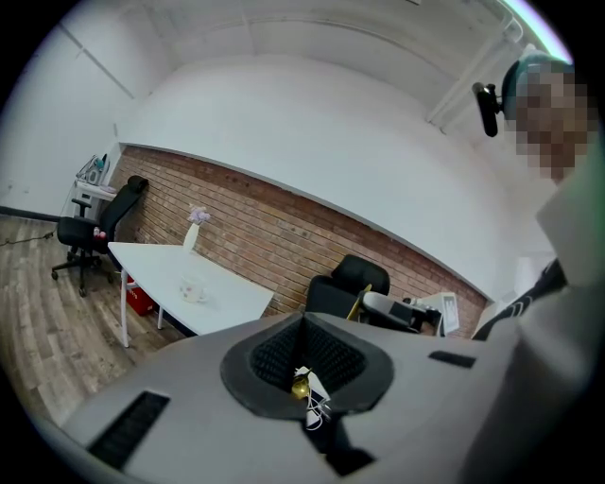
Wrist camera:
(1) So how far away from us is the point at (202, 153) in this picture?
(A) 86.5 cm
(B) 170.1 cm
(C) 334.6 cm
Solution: (A)
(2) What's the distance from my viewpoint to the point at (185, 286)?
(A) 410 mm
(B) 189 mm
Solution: (A)
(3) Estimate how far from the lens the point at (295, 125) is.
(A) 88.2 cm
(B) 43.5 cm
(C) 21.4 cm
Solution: (A)
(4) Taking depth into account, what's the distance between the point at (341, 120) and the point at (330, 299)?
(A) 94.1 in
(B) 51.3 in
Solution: (B)
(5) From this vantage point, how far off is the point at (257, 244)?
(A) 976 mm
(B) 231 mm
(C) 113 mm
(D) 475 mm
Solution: (A)
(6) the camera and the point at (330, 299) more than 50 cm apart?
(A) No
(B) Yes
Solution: (B)
